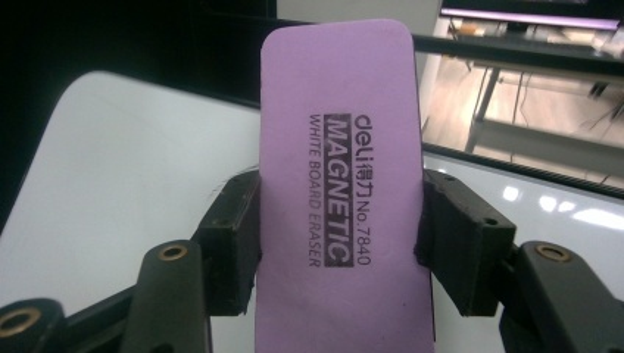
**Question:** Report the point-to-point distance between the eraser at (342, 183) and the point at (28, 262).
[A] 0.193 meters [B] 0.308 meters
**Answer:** [A]

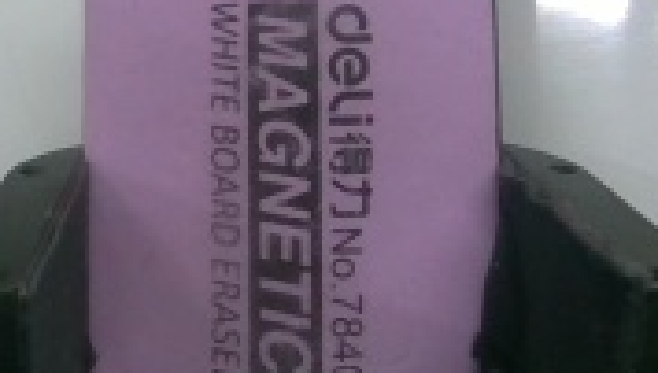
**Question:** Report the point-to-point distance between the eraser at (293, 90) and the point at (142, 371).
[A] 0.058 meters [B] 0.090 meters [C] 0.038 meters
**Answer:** [C]

